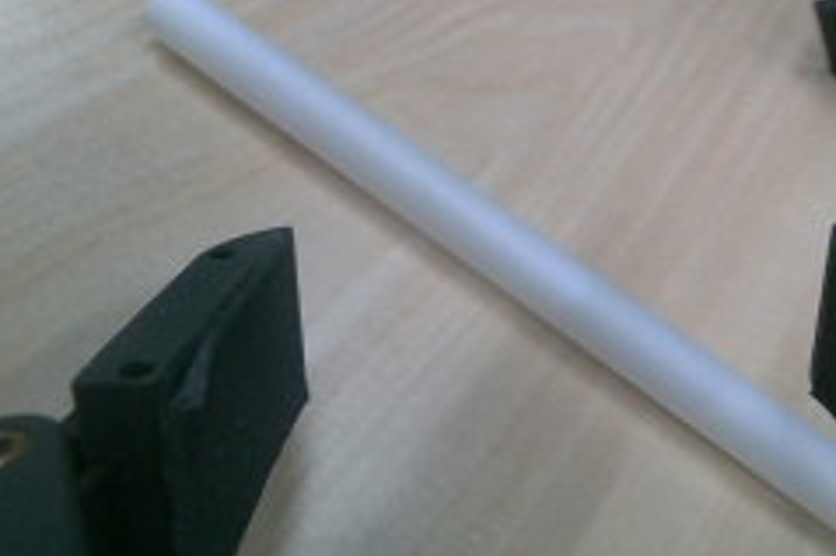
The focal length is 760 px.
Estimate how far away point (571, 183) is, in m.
0.155
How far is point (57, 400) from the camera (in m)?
0.108
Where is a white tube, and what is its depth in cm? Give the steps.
Pixel: (585, 305)
Endpoints: (594, 354), (631, 303)
Apparent size = √((631 − 594)² + (354 − 303)²) = 63 px
Real size ≈ 1.1 cm
Depth = focal length × real size / apparent size = 760 × 1.1 / 63 = 13.3 cm
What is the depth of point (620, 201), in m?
0.155
